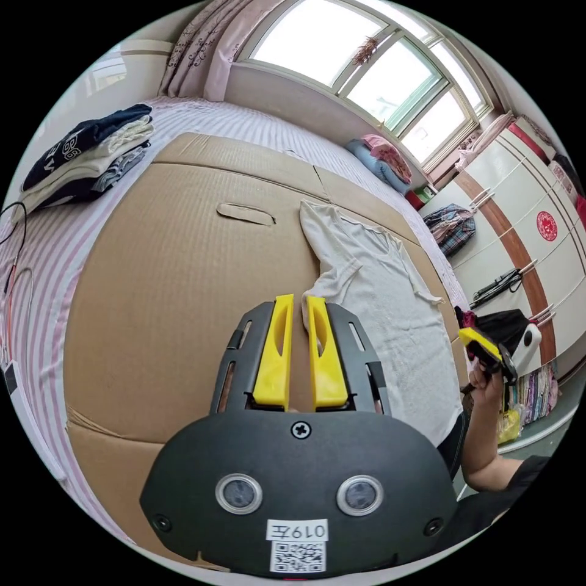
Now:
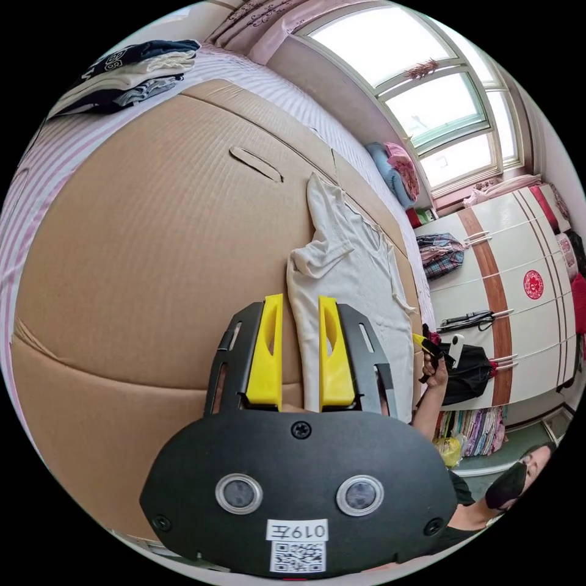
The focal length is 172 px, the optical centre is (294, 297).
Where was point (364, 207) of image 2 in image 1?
[362, 213]
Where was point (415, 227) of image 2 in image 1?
[419, 209]
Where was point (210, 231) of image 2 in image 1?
[222, 300]
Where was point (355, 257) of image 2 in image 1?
[366, 271]
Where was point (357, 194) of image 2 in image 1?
[351, 202]
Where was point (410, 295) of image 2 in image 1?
[433, 284]
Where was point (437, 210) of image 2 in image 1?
[434, 184]
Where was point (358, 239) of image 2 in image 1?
[364, 251]
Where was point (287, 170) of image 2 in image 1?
[277, 208]
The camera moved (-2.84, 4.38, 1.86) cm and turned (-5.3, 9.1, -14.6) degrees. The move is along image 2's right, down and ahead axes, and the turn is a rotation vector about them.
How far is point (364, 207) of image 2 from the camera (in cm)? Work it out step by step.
In image 1: (362, 213)
Lens distortion: too large to triangulate
Estimated depth ≈ 72.3 cm
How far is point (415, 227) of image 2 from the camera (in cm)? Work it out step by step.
In image 1: (419, 209)
Lens distortion: too large to triangulate
Estimated depth ≈ 275.5 cm
